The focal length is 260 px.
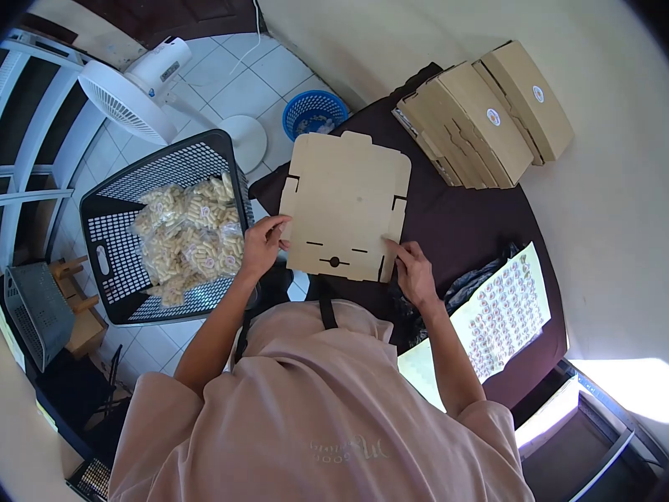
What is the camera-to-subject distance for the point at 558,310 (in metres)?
0.63

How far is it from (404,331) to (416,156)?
1.274 feet

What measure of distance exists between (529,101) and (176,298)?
0.94 metres

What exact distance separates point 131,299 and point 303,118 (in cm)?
108.5

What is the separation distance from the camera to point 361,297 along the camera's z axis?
545 millimetres

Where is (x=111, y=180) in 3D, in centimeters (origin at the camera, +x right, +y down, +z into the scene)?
(-62.7, -21.1, 50.3)

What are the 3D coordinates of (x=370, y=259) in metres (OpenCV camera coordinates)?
(0.076, 0.019, 0.545)

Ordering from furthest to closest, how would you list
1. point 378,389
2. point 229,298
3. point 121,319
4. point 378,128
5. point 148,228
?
point 148,228
point 121,319
point 378,128
point 229,298
point 378,389

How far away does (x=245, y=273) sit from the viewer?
0.44 metres

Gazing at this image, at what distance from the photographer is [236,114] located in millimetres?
1175

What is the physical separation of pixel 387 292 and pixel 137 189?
805 millimetres

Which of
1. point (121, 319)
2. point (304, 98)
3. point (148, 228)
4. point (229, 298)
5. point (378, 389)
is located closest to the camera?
point (378, 389)

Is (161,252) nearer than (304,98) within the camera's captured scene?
Yes

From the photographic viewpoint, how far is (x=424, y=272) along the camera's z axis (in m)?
0.48

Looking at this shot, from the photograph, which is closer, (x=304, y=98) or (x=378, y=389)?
(x=378, y=389)

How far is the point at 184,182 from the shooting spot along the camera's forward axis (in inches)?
28.30

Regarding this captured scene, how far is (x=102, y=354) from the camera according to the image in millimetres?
1352

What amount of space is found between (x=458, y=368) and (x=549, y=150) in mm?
402

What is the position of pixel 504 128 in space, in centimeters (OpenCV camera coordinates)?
(27.6, -20.2, 31.5)

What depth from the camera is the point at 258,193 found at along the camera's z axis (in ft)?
1.70

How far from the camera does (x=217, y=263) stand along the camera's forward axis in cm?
69.6

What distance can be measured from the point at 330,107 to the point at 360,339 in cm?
102.9

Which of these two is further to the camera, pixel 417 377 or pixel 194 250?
pixel 194 250
